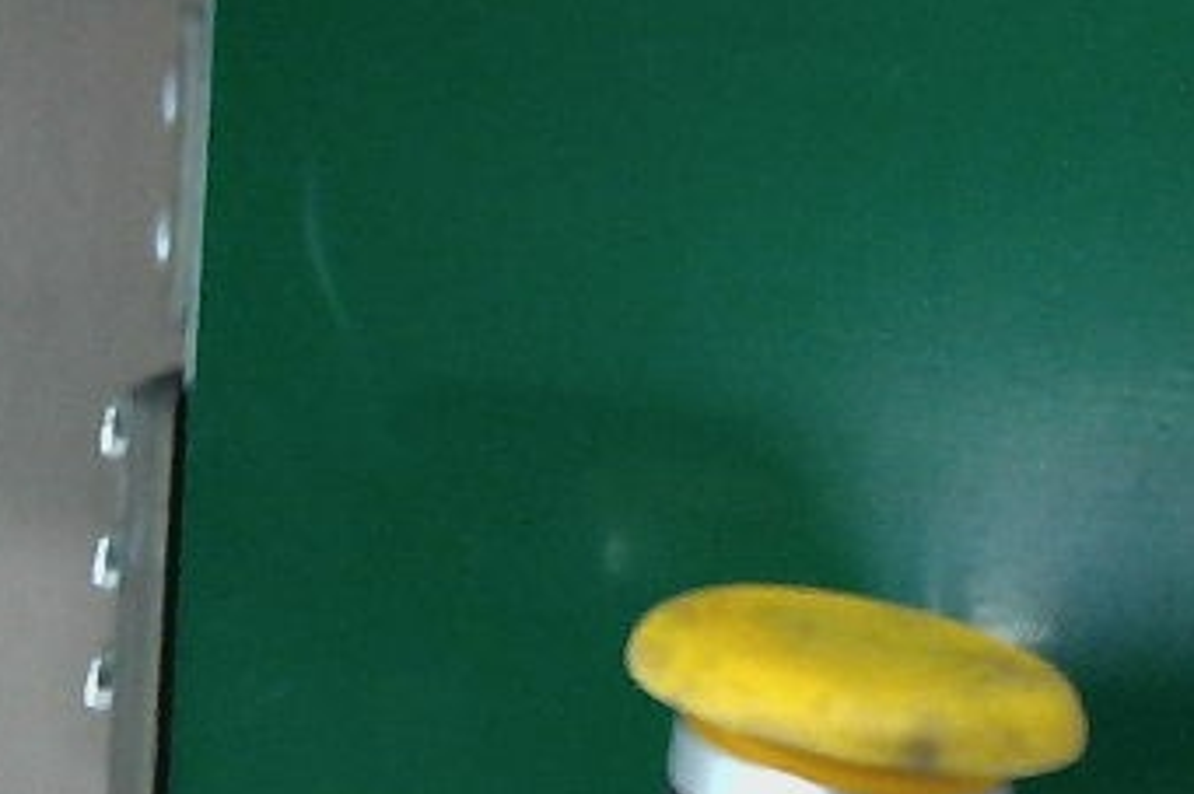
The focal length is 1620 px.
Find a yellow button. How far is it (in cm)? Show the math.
Pixel: (852, 694)
Edges: (632, 643), (1079, 746)
Apparent size = √((1079 - 632)² + (746 - 643)²) = 459 px
True size ≈ 4.2 cm
Depth = focal length × true size / apparent size = 1620 × 4.2 / 459 = 14.8 cm
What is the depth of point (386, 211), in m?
0.173
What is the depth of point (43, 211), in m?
0.239
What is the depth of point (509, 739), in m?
0.183
